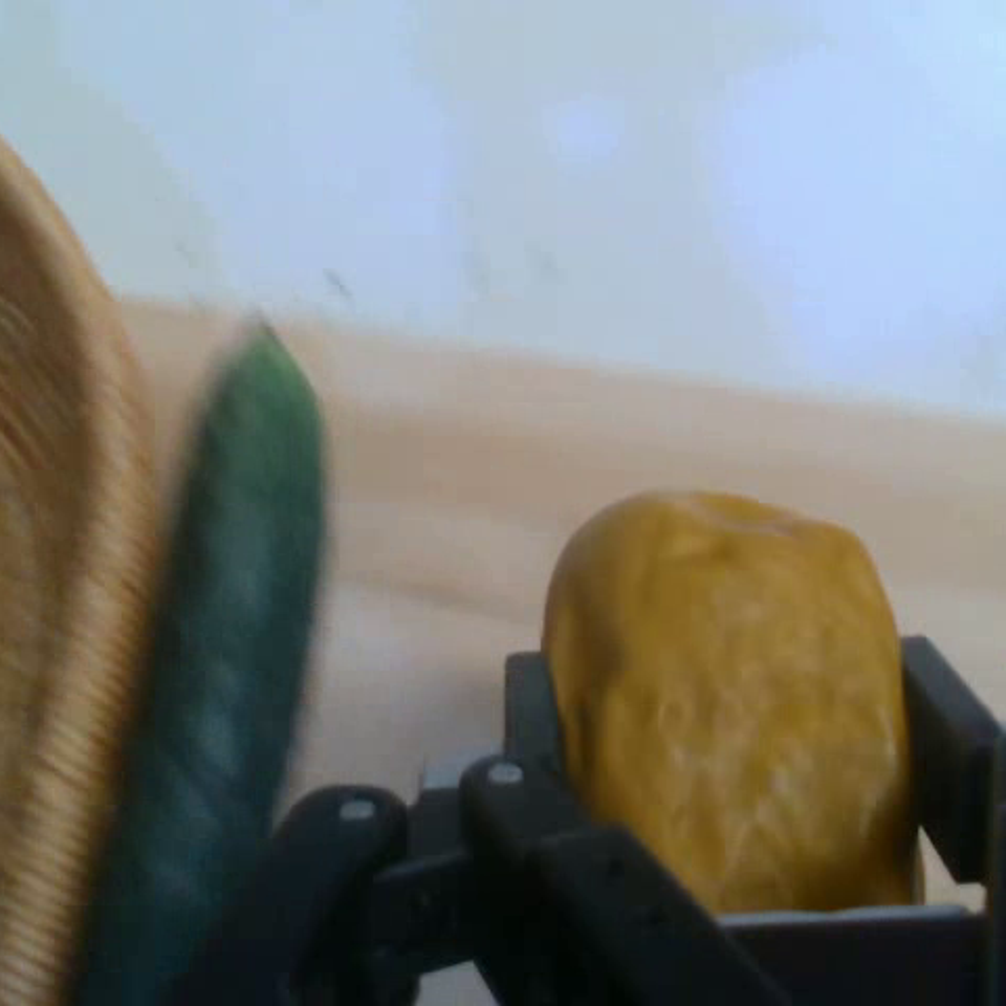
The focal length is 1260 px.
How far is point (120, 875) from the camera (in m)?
0.25
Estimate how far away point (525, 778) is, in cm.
13.5
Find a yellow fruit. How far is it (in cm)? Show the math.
Pixel: (732, 694)
Opposite edges: (563, 720), (903, 686)
Size in the image = sqrt((903 - 563)**2 + (720 - 686)**2) = 342 px
Actual size ~ 4.3 cm
Depth = focal length * actual size / size in the image = 1260 * 4.3 / 342 = 15.8 cm
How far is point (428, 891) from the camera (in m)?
0.13
